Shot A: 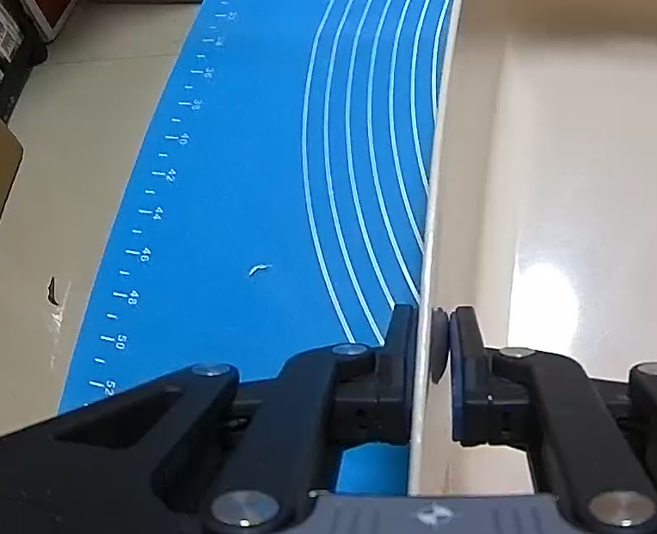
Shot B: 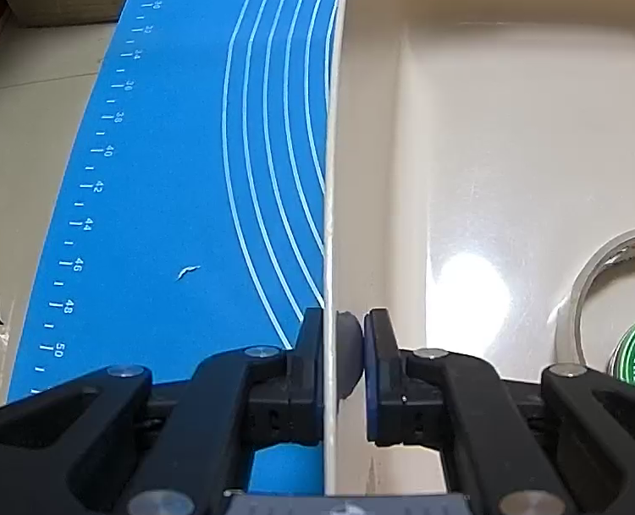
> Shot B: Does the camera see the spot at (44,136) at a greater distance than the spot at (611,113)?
yep
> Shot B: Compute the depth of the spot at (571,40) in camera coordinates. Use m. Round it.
about 0.28 m
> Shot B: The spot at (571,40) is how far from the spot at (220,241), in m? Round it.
about 0.19 m
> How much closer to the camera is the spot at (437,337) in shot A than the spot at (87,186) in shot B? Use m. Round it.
0.16 m
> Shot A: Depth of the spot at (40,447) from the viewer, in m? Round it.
about 0.07 m
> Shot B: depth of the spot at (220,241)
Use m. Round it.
about 0.26 m
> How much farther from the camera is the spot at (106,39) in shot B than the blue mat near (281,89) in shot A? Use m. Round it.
0.66 m
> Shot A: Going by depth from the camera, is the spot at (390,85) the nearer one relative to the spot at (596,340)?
nope
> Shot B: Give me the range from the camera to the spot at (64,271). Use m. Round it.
about 0.26 m
